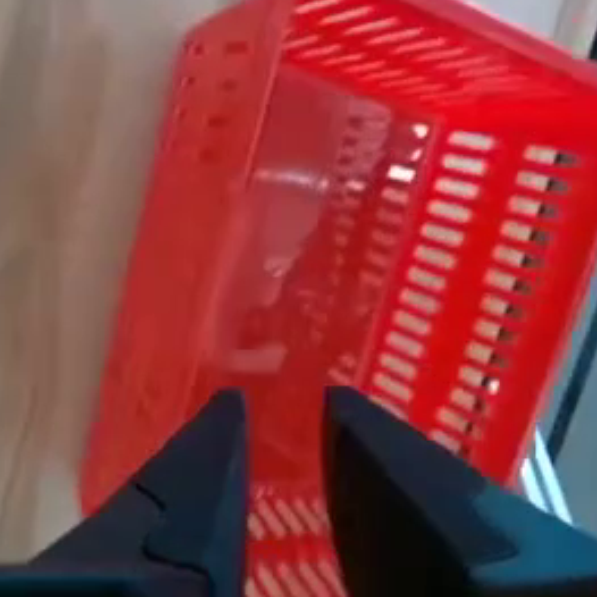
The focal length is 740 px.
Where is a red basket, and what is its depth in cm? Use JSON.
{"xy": [398, 148], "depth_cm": 21.5}
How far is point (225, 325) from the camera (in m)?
0.208
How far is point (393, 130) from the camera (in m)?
0.213
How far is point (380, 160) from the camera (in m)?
0.214
